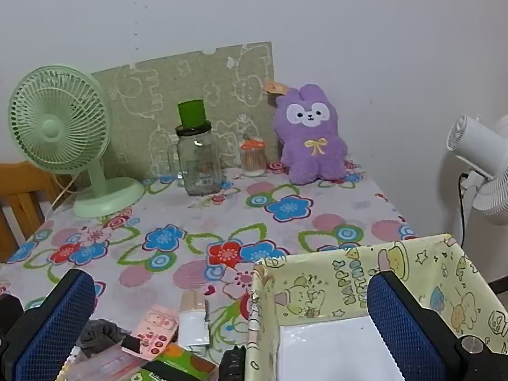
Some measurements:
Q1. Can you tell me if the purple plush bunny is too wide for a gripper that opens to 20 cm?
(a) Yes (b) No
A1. (b) No

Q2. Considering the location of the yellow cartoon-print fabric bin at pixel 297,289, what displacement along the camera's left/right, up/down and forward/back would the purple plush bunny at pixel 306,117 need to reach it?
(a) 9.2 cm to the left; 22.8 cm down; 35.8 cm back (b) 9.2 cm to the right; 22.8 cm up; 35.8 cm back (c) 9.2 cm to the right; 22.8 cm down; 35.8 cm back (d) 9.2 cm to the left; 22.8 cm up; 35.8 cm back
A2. (a) 9.2 cm to the left; 22.8 cm down; 35.8 cm back

